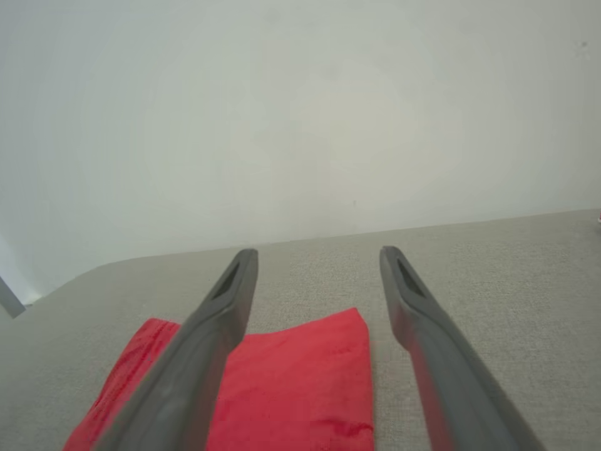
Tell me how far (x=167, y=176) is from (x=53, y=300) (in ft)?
1.072

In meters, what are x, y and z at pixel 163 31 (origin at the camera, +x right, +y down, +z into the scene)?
(-0.250, -0.358, 0.611)

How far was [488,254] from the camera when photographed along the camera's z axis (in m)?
0.329

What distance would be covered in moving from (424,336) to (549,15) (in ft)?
1.952

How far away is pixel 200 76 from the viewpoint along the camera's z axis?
0.621 meters

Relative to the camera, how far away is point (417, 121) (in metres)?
0.535

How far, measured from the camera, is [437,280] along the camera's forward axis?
0.307 meters

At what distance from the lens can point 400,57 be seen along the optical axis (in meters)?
0.509

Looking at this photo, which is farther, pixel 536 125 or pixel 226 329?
pixel 536 125

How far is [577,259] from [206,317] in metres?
0.365

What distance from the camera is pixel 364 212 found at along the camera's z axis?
625 mm

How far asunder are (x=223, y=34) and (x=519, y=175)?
584 mm

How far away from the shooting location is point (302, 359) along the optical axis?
22.2cm

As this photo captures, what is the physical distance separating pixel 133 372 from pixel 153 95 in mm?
583

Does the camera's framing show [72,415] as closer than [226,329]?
No

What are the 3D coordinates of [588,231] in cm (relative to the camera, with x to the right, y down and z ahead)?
(33.3, 0.5, 31.9)

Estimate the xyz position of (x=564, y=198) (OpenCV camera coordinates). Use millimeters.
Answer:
(470, -50, 502)

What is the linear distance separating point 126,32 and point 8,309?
0.926 meters

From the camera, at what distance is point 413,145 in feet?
1.810

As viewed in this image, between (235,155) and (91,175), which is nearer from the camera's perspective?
(235,155)

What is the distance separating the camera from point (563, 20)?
0.423 m

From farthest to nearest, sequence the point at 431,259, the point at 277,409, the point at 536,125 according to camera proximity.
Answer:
the point at 536,125, the point at 431,259, the point at 277,409

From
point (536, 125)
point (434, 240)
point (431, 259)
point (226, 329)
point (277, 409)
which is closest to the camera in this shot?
point (226, 329)
